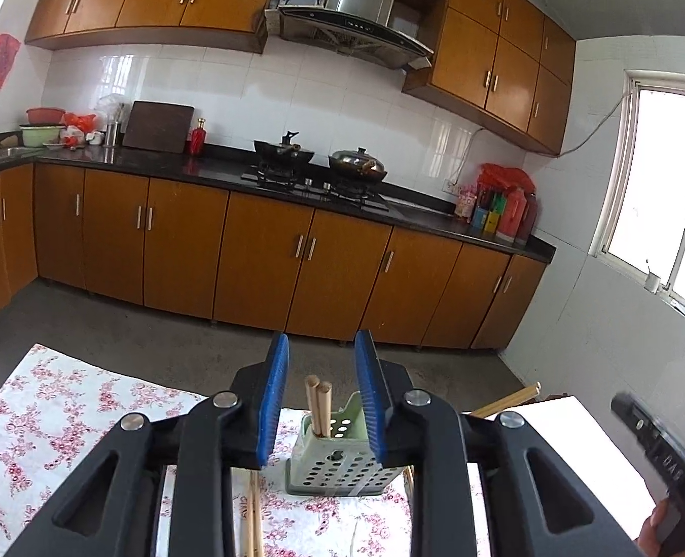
depth from camera for the spot at <294, 243>
[m] A rough figure will do.
1.4
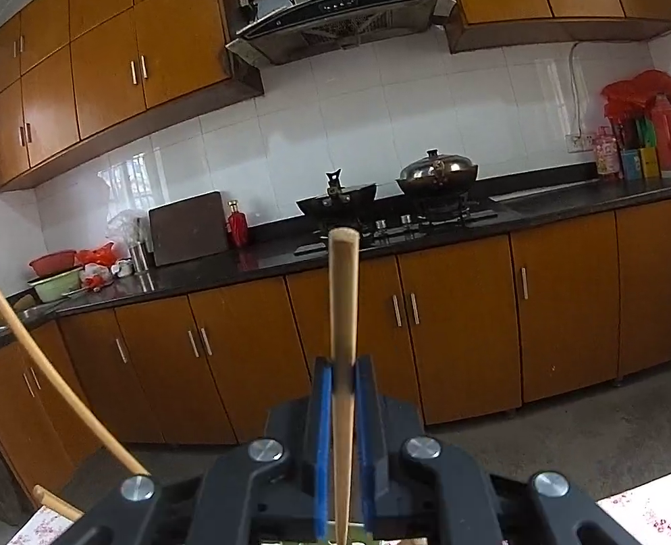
depth from camera for the spot at <57, 451>
[m] A rough figure will do.
1.4
